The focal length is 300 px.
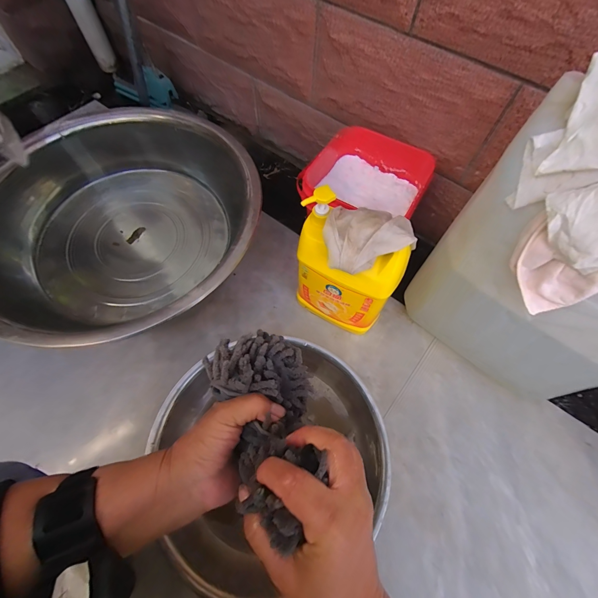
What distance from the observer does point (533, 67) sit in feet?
1.48

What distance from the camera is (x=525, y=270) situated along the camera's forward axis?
0.39 m

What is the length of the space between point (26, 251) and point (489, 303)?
87.4 cm

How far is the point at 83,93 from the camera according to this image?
1.06 m

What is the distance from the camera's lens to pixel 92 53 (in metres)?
1.06

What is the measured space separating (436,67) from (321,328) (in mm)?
538

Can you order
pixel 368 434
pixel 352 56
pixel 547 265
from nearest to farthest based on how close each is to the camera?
pixel 547 265 → pixel 368 434 → pixel 352 56

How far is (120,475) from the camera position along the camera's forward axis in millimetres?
235

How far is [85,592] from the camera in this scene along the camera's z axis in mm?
178

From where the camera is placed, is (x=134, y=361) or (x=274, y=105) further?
(x=274, y=105)

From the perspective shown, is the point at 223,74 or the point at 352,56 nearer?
the point at 352,56

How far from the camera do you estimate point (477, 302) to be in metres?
0.49

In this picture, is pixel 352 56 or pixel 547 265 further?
pixel 352 56

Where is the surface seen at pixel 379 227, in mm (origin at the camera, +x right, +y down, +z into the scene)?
(122, -108, 461)

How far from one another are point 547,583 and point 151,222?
1.03m

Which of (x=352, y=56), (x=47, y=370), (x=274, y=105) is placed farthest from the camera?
(x=274, y=105)

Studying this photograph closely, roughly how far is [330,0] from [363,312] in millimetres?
579

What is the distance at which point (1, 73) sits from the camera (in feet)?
3.21

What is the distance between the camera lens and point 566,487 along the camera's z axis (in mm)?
581

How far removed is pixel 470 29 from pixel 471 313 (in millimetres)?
441

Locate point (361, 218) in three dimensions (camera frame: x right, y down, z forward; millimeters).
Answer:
(96, -123, 465)

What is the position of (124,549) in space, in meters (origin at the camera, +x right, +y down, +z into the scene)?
(-0.127, 0.182, 0.221)

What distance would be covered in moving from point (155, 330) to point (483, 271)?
0.66 m
